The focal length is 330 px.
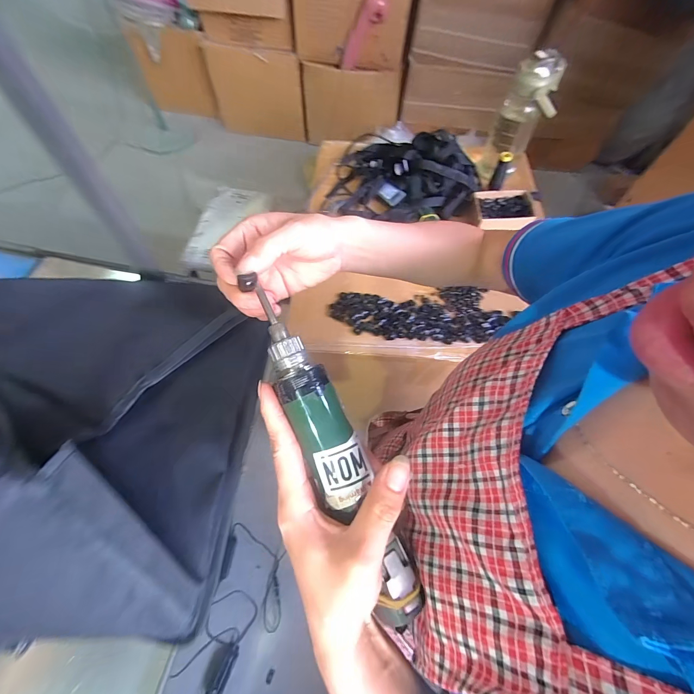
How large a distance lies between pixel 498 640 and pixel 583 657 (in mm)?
42

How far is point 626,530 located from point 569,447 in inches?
1.89

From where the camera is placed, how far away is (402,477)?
0.199 metres

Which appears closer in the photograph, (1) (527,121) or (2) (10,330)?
(2) (10,330)

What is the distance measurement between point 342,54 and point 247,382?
7.495 feet

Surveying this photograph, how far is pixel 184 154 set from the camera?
83.07 inches

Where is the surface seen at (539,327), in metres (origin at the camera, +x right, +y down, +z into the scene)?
(0.151, -0.016, 0.258)

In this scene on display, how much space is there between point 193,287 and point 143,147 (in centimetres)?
244.3

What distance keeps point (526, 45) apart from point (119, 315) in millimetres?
2414

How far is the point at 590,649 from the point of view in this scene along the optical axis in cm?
13.9

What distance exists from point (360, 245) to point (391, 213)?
545mm

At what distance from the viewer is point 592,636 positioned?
0.461 ft

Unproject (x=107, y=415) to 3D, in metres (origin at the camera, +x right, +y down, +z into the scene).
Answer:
(-0.219, 0.062, 0.300)

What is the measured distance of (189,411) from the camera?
298mm

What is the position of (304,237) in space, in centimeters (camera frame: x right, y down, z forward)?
(-3.5, -8.9, 26.6)

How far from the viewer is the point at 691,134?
114.9cm

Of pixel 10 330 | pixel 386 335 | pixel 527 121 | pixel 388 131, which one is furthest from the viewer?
pixel 388 131

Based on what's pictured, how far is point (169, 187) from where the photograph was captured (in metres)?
2.034

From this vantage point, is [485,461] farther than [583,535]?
Yes

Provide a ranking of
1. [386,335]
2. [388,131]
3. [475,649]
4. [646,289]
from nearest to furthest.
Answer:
[475,649] < [646,289] < [386,335] < [388,131]

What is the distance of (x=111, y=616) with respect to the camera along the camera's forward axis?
226mm

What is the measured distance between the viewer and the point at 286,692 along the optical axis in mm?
1031

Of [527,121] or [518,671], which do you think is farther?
[527,121]
